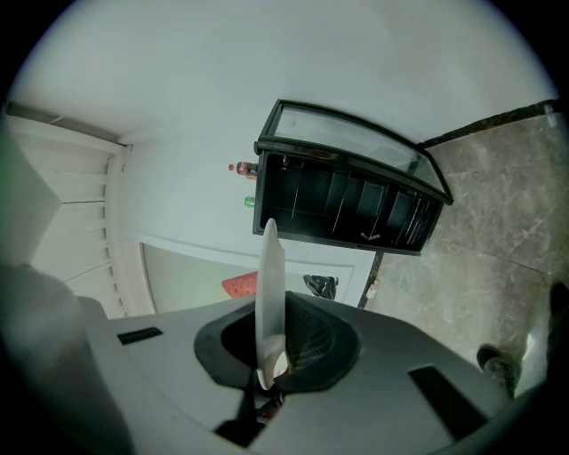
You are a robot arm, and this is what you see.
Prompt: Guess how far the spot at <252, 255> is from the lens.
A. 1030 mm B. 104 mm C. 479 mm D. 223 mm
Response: A

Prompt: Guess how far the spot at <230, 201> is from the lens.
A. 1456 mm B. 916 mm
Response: B

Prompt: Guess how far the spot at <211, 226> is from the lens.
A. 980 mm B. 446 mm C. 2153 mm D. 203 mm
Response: A

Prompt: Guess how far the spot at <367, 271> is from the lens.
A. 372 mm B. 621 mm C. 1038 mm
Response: C

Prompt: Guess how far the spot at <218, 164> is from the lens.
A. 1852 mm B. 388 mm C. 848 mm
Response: C

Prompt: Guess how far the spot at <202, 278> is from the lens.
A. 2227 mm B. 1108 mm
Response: B

